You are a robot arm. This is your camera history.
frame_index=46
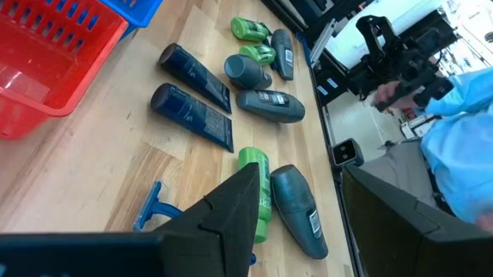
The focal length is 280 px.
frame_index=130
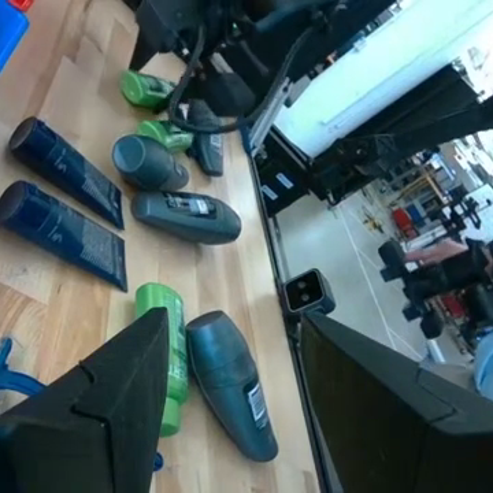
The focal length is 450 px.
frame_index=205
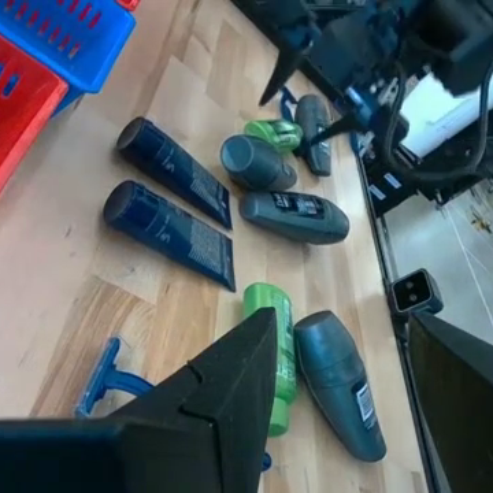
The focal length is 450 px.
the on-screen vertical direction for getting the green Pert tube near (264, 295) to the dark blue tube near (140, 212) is up
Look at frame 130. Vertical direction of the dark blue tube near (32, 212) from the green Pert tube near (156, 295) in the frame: up
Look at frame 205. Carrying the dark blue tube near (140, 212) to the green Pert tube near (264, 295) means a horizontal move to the right in the frame.
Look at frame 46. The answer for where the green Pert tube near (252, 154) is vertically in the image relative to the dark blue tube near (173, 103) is down.
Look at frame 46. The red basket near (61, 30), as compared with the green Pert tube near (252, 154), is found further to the left in the image.
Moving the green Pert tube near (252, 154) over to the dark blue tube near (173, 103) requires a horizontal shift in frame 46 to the left.
